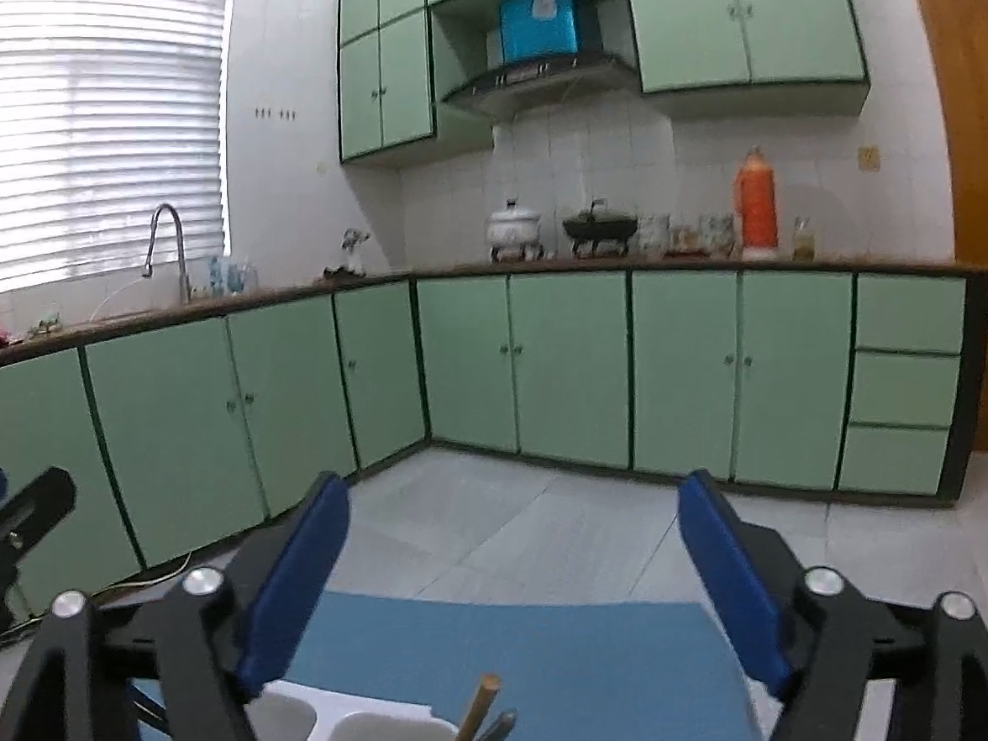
Would a gripper entering from the left border of the photo reach the sink faucet sooner than one entering from the right border?
A: yes
B: no
A
To tow the sink faucet closer to the centre of the photo, which side of it should the rope be tied to, left or right?
A: right
B: left
A
